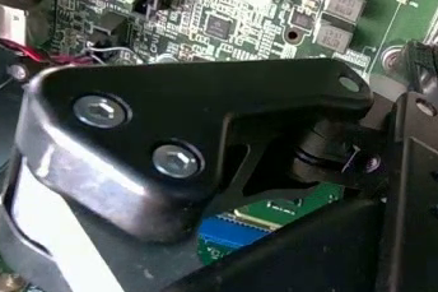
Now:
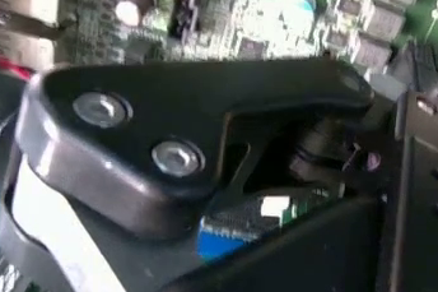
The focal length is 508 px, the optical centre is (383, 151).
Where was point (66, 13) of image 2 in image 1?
out of view
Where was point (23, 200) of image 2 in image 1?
on the gripper
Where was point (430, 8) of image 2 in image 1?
out of view
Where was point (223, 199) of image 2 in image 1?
on the gripper
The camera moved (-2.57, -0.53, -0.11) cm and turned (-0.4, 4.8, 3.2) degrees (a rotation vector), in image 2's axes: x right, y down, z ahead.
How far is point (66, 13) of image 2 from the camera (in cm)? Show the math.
Match in image 1: out of view, so can't triangulate
Depth by eye ≈ 13.0 cm
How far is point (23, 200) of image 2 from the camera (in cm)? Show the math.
Match in image 1: it moves with the camera, so can't triangulate
Depth by eye ≈ 7.9 cm
